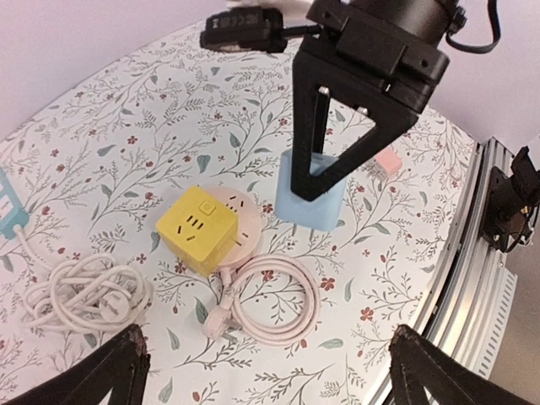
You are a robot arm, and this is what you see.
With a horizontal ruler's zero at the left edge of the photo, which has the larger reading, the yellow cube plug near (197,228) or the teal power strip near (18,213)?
the yellow cube plug

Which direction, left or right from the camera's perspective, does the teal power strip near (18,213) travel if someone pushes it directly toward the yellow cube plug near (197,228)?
right

